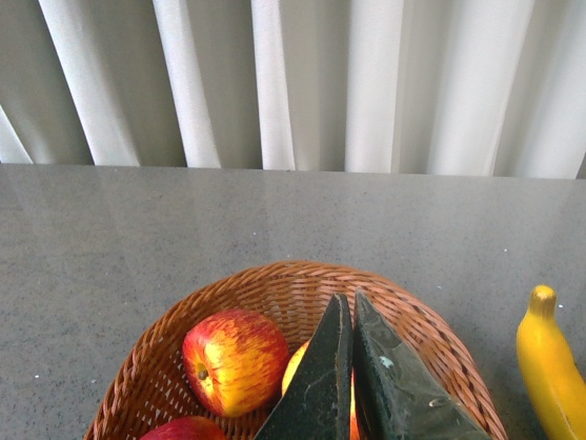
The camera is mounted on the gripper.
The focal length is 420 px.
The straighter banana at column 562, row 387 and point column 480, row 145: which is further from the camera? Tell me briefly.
Point column 480, row 145.
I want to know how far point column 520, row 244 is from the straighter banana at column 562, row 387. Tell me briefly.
Looks like 230 mm.
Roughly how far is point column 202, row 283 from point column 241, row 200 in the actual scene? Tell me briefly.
approx 162 mm
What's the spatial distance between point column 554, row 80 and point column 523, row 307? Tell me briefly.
~328 mm
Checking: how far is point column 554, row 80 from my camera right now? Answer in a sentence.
The depth is 539 mm.
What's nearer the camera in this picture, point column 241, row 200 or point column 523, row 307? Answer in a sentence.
It's point column 523, row 307.
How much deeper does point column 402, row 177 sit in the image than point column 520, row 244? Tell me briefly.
About 138 mm.
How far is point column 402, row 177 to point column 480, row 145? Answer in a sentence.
My estimate is 116 mm.
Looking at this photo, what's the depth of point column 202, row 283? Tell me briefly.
Approximately 444 mm.
